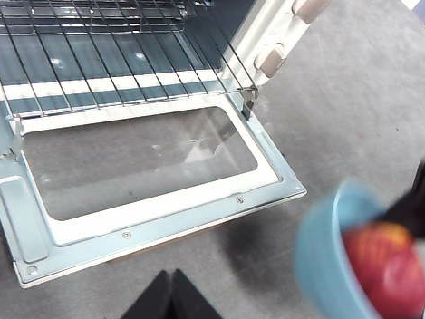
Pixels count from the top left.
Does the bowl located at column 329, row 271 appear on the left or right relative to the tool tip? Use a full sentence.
The bowl located at column 329, row 271 is positioned to the gripper's right.
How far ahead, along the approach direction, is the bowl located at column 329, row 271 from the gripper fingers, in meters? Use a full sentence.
Along the gripper's pointing direction, the bowl located at column 329, row 271 lies ahead of the fingertips by 0.154 meters.
